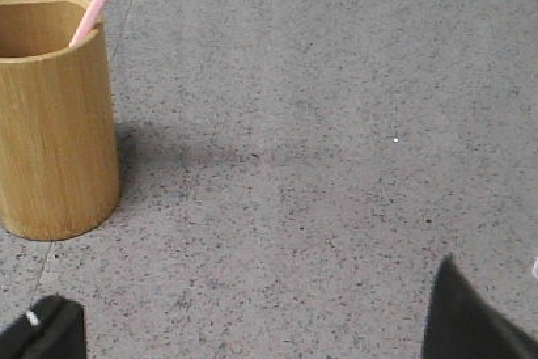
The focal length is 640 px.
Sideways adjustment for the cup? Use centimetres.
=> left: 10.7 centimeters
15 centimeters forward along the gripper axis — would that still leave it short of the cup? (yes/no)
=> yes
